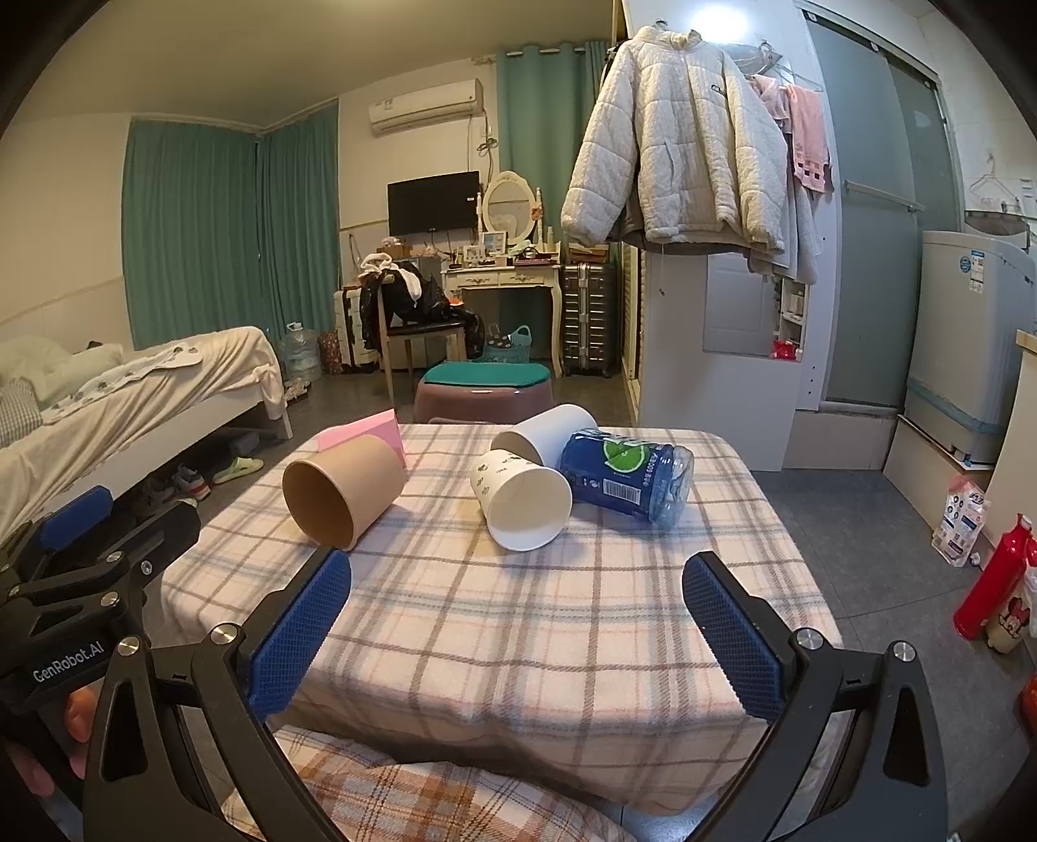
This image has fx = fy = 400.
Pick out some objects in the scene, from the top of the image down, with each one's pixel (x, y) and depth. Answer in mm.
1. white air conditioner: [456, 100], 2095 mm
2. white puffer jacket: [713, 165], 807 mm
3. oval mirror: [509, 203], 2438 mm
4. black suitcase: [590, 313], 2321 mm
5. green-topped stool: [468, 392], 873 mm
6. pink paper box: [384, 425], 430 mm
7. white paper cup: [541, 439], 366 mm
8. blue plastic bottle: [651, 482], 311 mm
9. brown cardboard cup: [334, 495], 360 mm
10. white paper cup: [525, 504], 306 mm

